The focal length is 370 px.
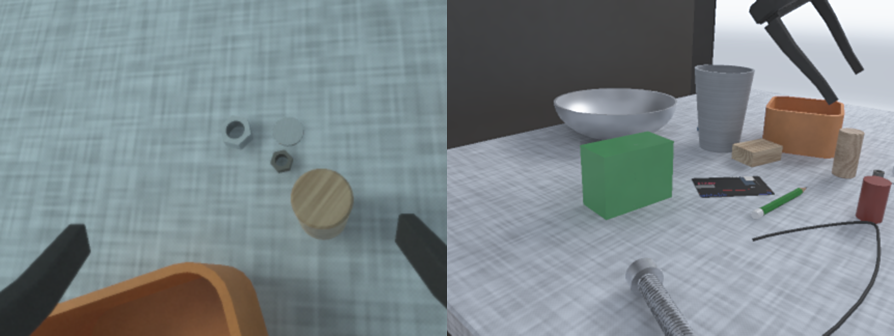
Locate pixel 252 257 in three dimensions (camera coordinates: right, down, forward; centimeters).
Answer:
(1.9, 5.5, 22.8)

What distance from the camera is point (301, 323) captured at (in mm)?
210

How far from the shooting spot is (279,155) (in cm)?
23.7

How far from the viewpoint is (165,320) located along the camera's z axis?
0.751ft

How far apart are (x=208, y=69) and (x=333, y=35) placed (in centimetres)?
9.3

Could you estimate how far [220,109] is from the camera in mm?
262

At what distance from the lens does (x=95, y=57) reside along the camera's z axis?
0.305 m

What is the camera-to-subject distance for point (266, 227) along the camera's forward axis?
0.757ft

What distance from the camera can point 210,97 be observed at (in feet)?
0.876

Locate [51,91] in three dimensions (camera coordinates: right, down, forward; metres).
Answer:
(-0.137, -0.062, 0.307)

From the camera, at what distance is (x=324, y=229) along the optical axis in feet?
0.552

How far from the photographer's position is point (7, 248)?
277 mm

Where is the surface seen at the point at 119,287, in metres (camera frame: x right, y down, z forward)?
(-0.049, 0.056, 0.181)
